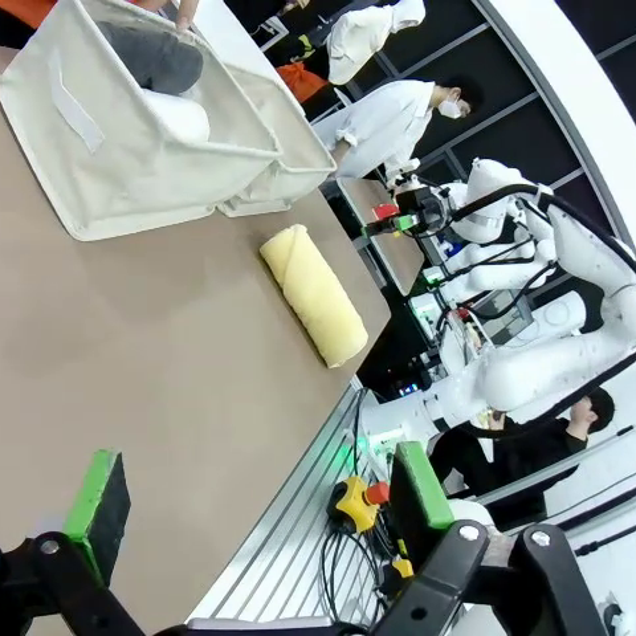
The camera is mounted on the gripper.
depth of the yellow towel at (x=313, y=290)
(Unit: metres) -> 0.686 metres
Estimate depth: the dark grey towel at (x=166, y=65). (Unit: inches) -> 19.6 inches
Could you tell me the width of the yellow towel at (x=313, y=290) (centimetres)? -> 8.0 centimetres
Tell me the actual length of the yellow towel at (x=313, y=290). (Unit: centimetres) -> 20.8 centimetres
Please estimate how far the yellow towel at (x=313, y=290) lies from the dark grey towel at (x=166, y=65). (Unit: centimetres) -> 36.7 centimetres
